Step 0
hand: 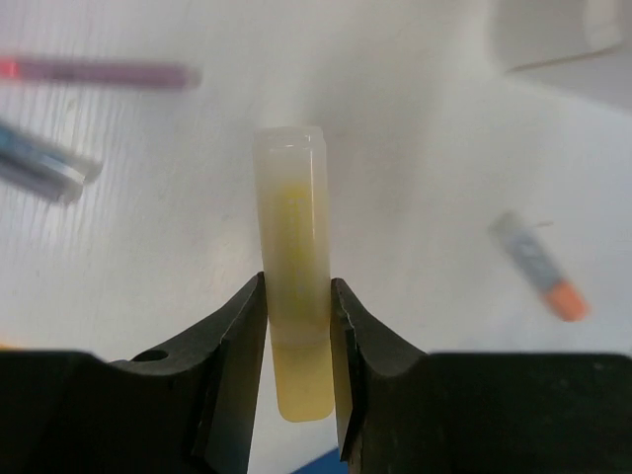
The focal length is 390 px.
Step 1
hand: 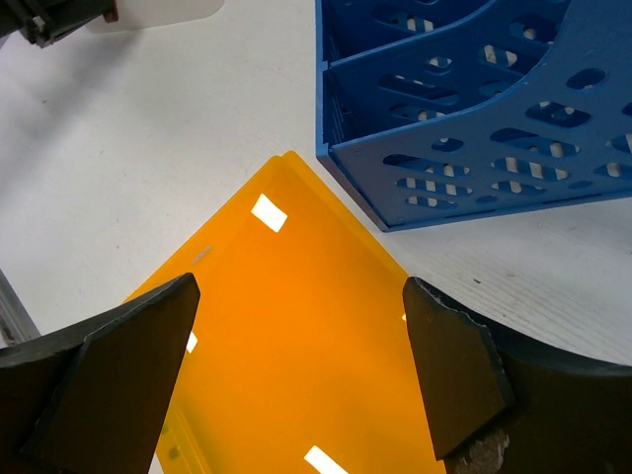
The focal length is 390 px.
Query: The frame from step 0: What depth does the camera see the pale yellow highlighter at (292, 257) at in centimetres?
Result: 12.6 cm
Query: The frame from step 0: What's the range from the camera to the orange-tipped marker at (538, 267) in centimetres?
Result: 31.3 cm
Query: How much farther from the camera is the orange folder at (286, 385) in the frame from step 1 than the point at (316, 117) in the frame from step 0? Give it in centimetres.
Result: 5.8 cm
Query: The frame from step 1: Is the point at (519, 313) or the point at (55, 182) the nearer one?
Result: the point at (519, 313)
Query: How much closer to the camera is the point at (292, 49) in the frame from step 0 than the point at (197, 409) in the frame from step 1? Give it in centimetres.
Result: 9.4 cm
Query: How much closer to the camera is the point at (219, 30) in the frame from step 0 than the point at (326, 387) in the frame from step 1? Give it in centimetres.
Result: 7.3 cm
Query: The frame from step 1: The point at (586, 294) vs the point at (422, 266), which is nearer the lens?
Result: the point at (586, 294)
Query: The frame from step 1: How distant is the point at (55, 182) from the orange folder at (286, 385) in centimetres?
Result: 43.1 cm
